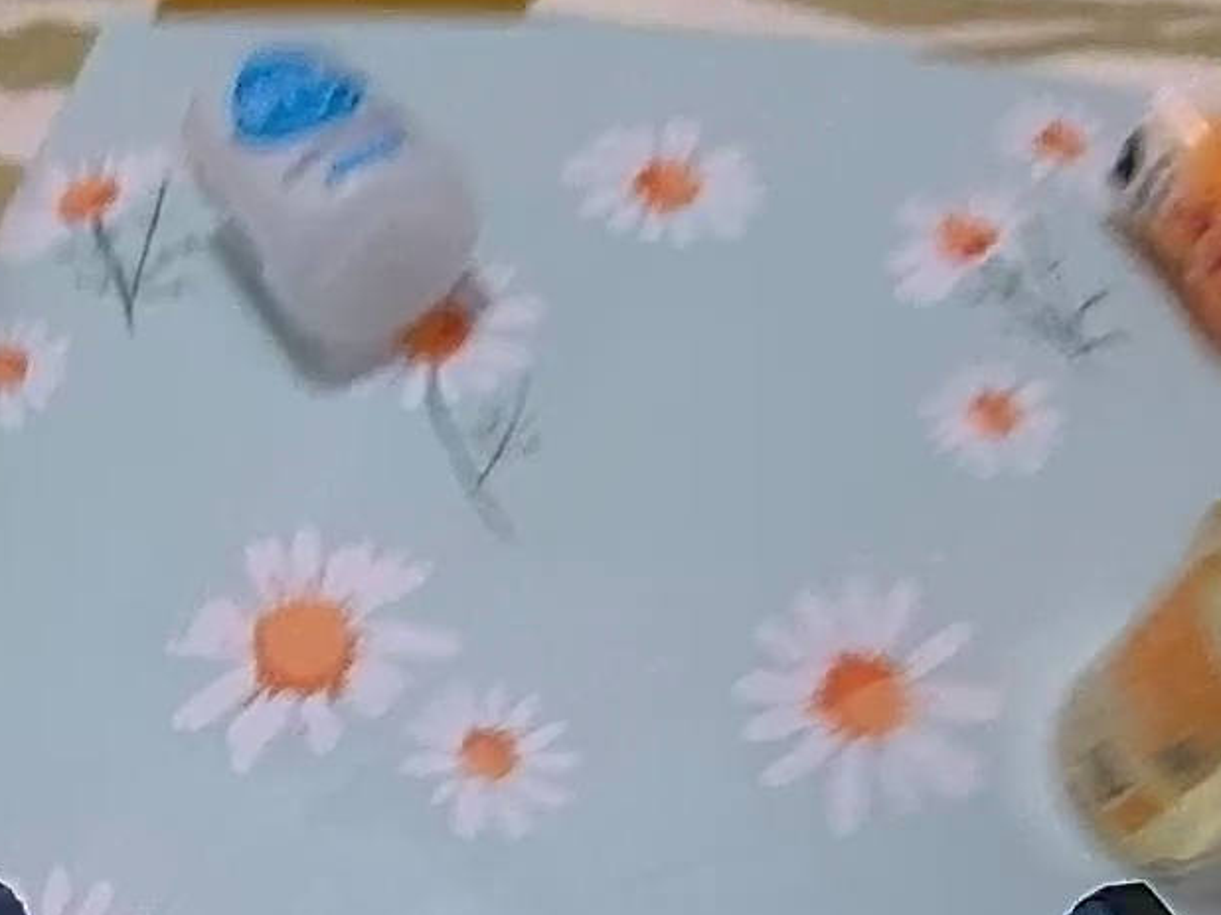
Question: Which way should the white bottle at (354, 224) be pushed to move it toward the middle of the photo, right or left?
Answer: right

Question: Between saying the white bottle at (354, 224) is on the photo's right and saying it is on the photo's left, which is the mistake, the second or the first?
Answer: the first

